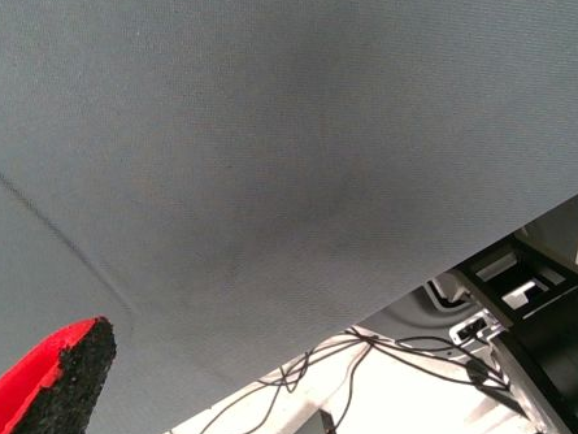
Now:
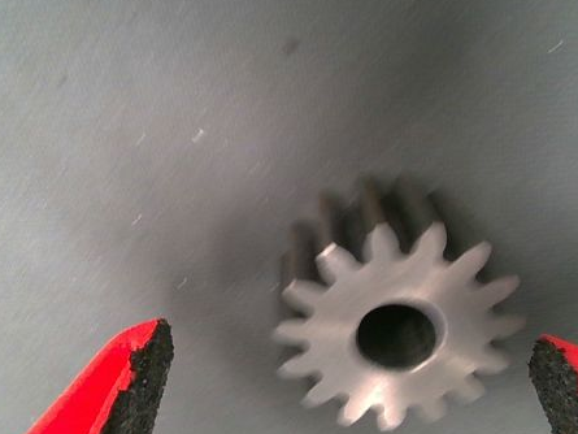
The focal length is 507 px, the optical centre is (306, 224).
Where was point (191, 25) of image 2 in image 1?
out of view
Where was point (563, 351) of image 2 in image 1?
on the gripper
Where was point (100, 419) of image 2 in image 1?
on the gripper
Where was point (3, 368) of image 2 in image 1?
out of view
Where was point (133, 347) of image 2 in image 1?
on the gripper
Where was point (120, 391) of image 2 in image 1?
on the gripper
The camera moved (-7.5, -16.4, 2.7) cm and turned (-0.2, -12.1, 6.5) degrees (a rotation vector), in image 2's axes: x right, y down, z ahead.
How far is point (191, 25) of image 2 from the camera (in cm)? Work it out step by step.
Match in image 1: out of view, so can't triangulate
Estimated depth ~ 8.7 cm
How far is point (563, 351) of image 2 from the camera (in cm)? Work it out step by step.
Match in image 1: it moves with the camera, so can't triangulate
Estimated depth ~ 8.7 cm
